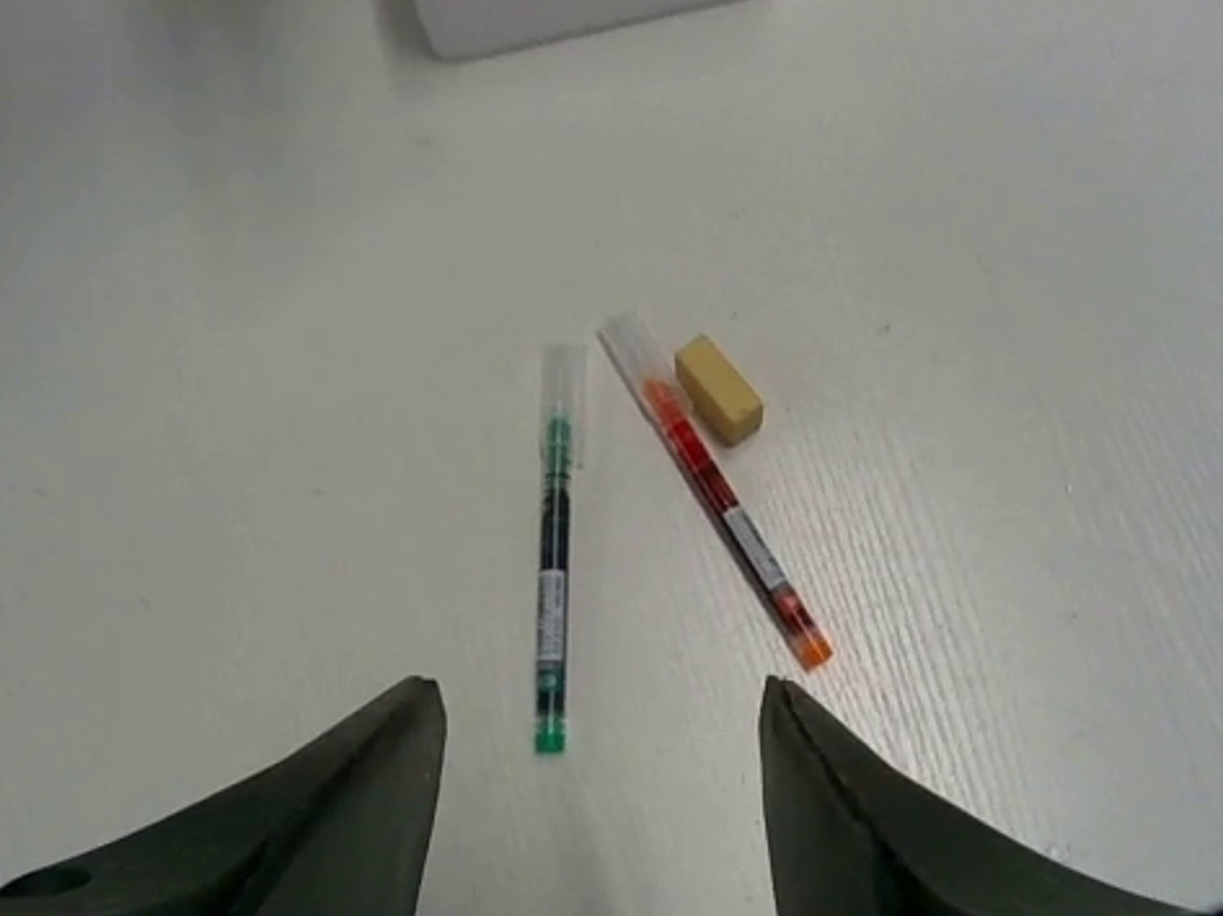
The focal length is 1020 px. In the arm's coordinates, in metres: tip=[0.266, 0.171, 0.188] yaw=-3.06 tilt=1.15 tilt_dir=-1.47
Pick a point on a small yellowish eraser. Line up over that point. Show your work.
Small yellowish eraser: pixel (730, 407)
Going straight down, the gripper lands at: (639, 790)
Gap right in the image ≈ 0.029 m
Gap up in the image ≈ 0.121 m
Image right, in the arm's axes = (cos(yaw), sin(yaw)) = (cos(-3.06), sin(-3.06)) = (-0.997, -0.082)
Image up, in the arm's axes = (-sin(yaw), cos(yaw)) = (0.082, -0.997)
Move = gap right × image right + gap up × image up = 0.029 × (-0.997, -0.082) + 0.121 × (0.082, -0.997) = (-0.019, -0.123) m
New position = tip + move = (0.266, 0.171) + (-0.019, -0.123) = (0.247, 0.048) m
Distance to move = √((-0.019)² + (-0.123)²) = 0.124 m
Lined up before moving (within 0.02 m)? 0.124 ≥ 0.02, so no
